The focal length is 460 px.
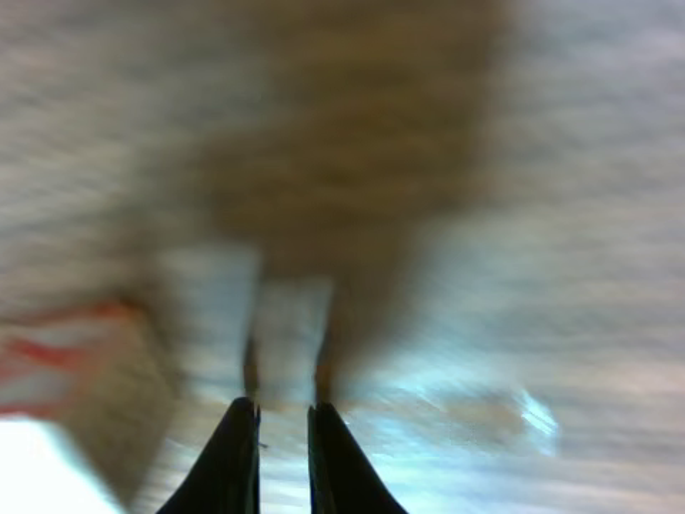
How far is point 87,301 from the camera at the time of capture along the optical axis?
0.293ft

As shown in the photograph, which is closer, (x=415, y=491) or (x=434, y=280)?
(x=434, y=280)

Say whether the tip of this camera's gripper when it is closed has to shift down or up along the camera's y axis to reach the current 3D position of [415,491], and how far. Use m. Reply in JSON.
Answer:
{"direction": "down", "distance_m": 0.021}

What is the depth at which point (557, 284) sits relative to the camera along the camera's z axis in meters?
0.08

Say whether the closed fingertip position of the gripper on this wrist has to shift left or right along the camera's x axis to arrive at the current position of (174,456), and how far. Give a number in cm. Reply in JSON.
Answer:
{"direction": "left", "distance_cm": 3.2}

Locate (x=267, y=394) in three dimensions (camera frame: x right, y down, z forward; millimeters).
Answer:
(-16, 30, 99)

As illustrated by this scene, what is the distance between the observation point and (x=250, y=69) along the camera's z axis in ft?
0.22

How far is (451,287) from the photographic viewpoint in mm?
83

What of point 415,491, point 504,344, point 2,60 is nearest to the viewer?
point 2,60

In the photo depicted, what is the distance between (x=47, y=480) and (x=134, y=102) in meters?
0.06

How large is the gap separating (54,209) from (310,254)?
1.87 inches

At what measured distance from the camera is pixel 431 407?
9.7cm

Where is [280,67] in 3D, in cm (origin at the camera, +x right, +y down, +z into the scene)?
(-0.9, -2.7, 6.6)

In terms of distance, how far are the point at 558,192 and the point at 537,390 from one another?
0.04m

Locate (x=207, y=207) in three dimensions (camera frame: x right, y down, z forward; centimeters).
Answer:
(-2.3, -0.8, 7.8)

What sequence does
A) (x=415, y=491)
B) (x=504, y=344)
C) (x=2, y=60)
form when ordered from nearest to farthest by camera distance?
(x=2, y=60)
(x=504, y=344)
(x=415, y=491)

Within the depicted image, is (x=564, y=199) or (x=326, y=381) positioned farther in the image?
(x=326, y=381)

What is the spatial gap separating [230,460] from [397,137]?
2.13 inches

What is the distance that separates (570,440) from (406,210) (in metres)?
0.06

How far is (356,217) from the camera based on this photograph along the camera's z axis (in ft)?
0.25

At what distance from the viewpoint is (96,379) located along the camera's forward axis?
7.4 centimetres

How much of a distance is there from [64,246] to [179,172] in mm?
29

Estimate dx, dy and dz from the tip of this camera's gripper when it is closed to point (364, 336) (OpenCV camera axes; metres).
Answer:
(0.013, -0.019, -0.005)

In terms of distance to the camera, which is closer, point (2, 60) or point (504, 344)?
point (2, 60)

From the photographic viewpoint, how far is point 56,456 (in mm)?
67

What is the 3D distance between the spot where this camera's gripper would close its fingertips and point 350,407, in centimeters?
1.2

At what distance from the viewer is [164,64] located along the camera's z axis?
0.07 metres
